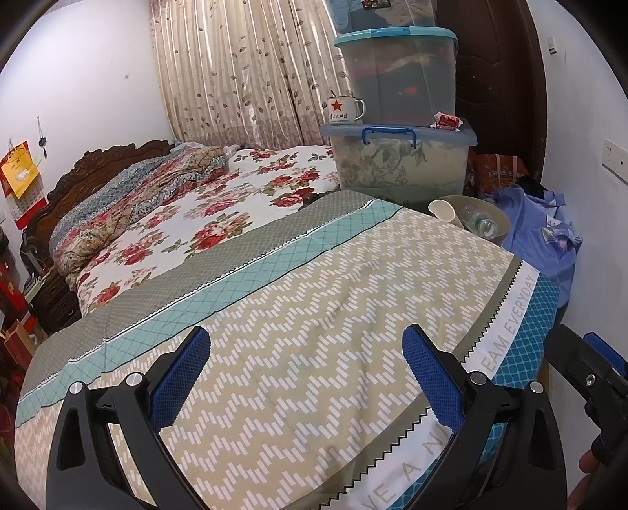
**Camera-to-beige bin range? A rough figure will do. Answer in a sentence.**
The camera sees the beige bin at a depth of 46 centimetres.

**What distance separates the spot at pixel <379, 346> from the camera? A rough figure will do. Answer in a sentence.**
Along the camera's viewing axis, the spot at pixel <379, 346> is 26 centimetres out.

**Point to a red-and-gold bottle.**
There isn't a red-and-gold bottle in this view.

**Can you see a bed? Yes or no?**
Yes.

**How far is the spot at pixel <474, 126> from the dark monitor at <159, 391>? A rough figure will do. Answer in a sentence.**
I can't answer that: there isn't a dark monitor in the photo.

